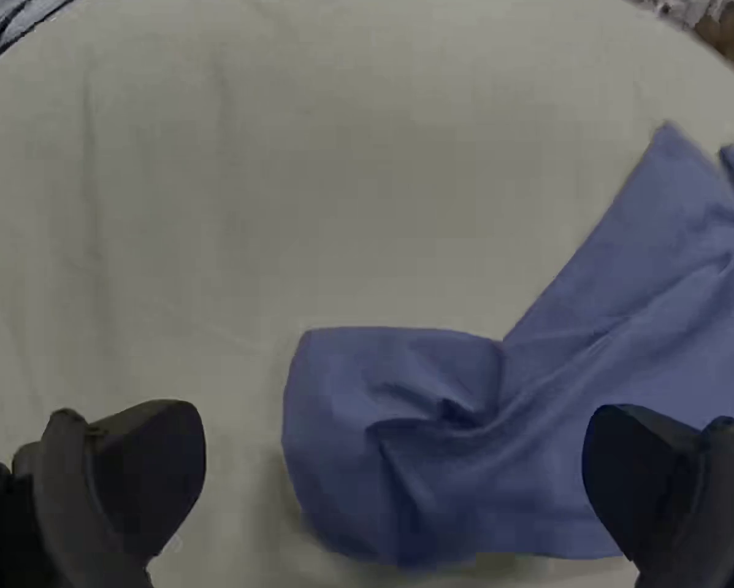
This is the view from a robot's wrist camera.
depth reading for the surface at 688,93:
33 centimetres
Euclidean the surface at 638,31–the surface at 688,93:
27 centimetres
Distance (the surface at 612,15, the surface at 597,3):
6 centimetres
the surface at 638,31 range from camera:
44 centimetres
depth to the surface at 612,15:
46 centimetres
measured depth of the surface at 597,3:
48 centimetres
